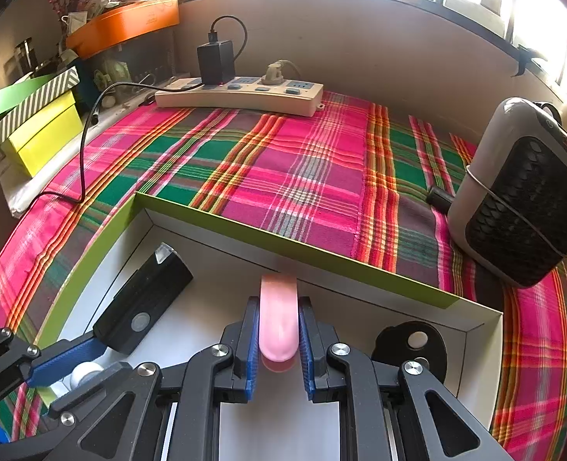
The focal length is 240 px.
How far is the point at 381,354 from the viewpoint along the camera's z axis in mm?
102

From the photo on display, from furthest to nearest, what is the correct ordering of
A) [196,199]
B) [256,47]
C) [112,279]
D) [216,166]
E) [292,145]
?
[256,47] > [292,145] > [216,166] > [196,199] > [112,279]

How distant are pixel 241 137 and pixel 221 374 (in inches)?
8.83

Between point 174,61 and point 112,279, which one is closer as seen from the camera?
point 112,279

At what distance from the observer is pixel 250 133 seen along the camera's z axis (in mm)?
243

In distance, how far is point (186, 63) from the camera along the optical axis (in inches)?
16.64

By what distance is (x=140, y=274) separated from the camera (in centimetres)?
11.0

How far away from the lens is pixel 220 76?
0.922 ft

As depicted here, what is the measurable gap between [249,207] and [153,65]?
47.8 cm

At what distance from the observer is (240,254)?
0.14m

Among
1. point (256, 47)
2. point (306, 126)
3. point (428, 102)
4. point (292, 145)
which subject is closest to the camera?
point (292, 145)

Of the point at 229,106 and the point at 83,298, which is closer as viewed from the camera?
the point at 83,298

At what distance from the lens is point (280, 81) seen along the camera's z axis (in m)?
0.28

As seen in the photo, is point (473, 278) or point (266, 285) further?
point (473, 278)

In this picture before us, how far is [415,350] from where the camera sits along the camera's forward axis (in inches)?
3.63

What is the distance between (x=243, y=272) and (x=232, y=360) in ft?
0.23

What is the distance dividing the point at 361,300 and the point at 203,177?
0.519 ft

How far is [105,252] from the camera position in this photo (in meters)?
0.12

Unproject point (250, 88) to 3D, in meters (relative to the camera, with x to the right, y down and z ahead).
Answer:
(-0.043, -0.191, 0.278)

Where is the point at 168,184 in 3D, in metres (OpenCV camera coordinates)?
(-0.101, -0.041, 0.192)

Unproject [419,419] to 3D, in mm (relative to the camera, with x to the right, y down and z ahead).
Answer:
(38, 50, 41)

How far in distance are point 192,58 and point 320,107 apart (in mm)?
362
